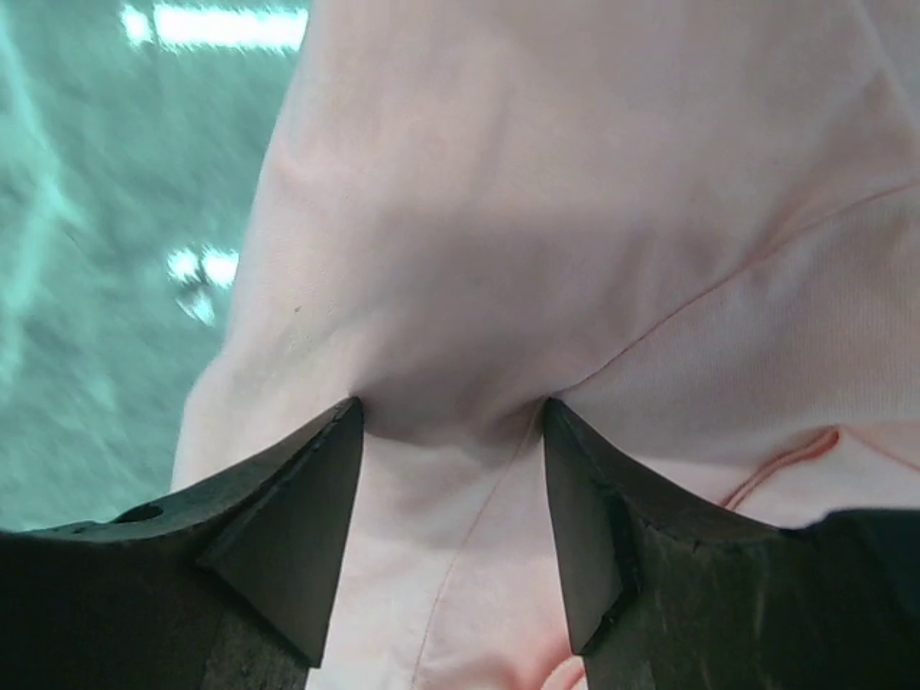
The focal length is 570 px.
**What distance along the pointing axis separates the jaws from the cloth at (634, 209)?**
approximately 19 mm

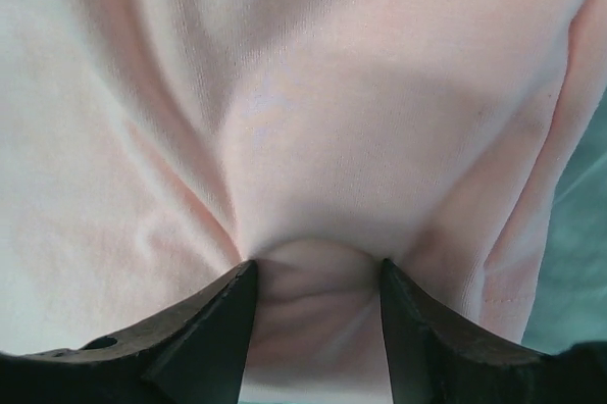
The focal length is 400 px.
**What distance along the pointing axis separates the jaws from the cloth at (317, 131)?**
approximately 25 mm

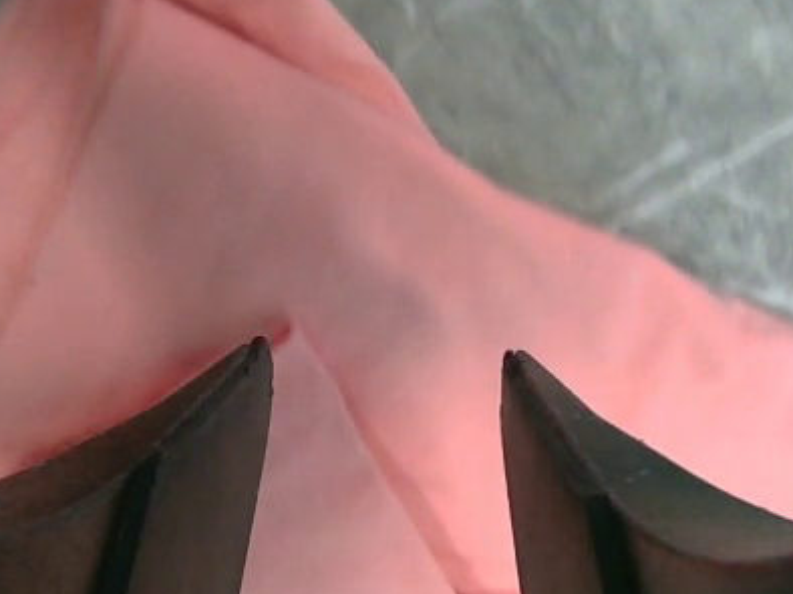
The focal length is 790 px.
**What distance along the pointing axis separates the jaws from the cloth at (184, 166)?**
approximately 39 mm

